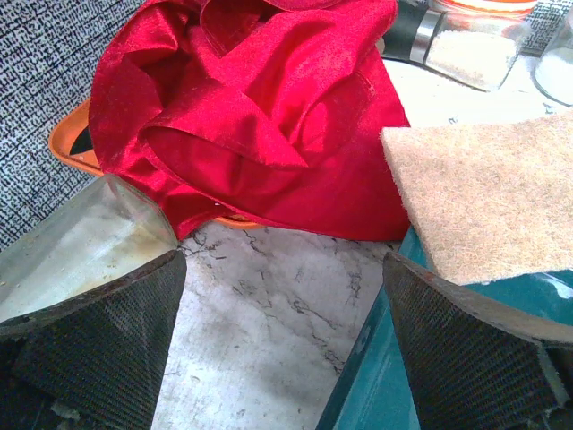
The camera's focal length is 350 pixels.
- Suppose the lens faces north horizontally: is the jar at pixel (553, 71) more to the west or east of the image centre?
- east
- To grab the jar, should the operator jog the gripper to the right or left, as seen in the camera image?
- right
